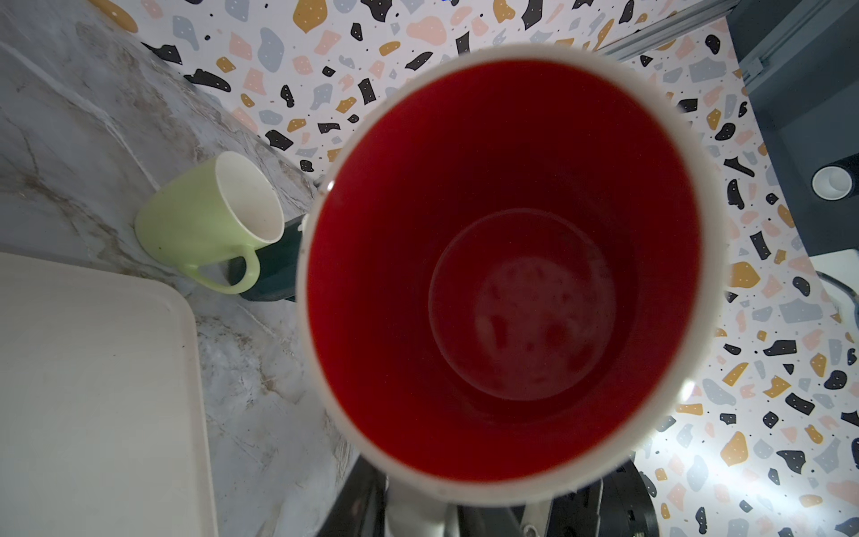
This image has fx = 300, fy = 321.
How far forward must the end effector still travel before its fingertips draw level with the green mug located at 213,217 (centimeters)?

18.1 cm.

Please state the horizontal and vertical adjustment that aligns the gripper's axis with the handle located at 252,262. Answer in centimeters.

Left: 15.4 cm / down: 2.0 cm.

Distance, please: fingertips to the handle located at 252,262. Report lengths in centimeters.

24.2 cm.

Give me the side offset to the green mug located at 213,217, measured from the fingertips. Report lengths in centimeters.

Left: 17.4 cm.

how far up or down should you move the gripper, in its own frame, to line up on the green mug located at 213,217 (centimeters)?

Up: 1.9 cm.

